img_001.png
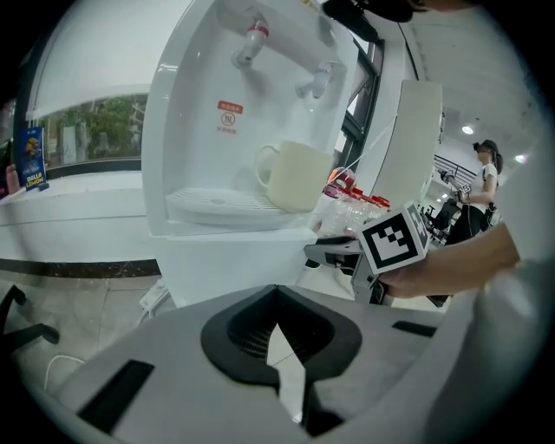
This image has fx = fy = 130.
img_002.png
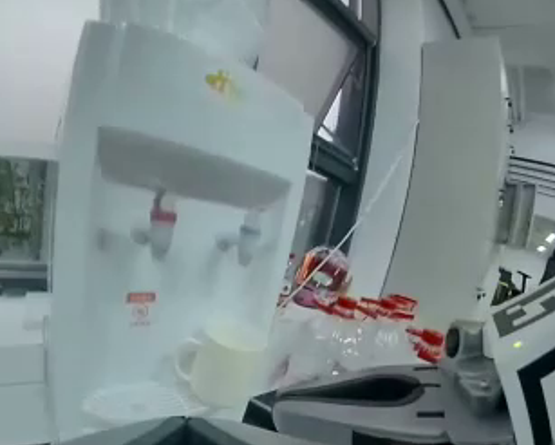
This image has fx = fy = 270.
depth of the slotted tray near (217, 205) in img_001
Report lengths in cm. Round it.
15
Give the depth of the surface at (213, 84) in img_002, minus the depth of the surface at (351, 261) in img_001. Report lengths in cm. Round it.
9
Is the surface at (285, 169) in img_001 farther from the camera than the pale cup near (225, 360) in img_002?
no
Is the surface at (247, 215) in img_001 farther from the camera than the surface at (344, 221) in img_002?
no
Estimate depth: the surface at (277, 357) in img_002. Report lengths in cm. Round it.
91
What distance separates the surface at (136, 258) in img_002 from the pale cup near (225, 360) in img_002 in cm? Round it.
16
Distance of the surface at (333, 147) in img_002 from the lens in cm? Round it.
145
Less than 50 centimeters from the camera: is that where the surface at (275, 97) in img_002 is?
yes
